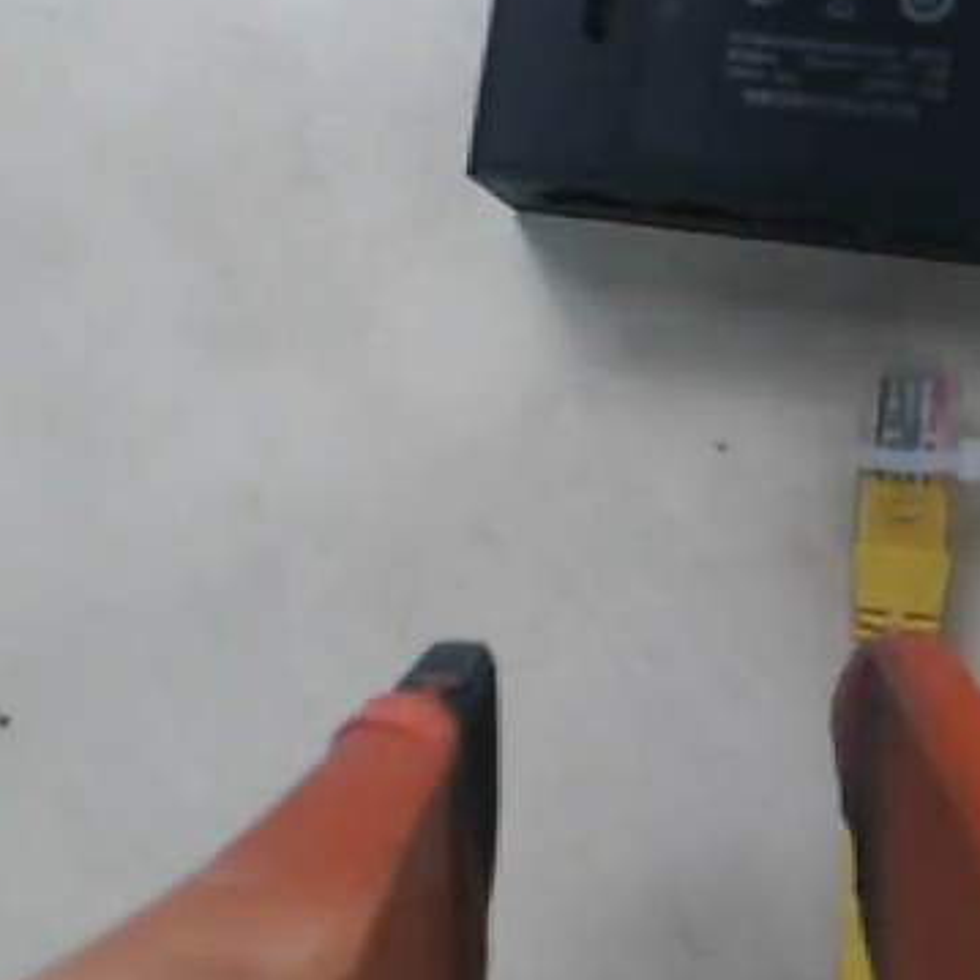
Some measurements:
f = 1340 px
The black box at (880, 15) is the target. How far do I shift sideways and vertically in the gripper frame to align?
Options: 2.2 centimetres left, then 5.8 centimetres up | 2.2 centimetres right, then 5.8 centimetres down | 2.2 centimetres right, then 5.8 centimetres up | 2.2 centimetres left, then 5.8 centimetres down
2.2 centimetres right, then 5.8 centimetres up
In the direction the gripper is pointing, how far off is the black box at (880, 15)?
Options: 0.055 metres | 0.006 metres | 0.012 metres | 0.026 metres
0.055 metres
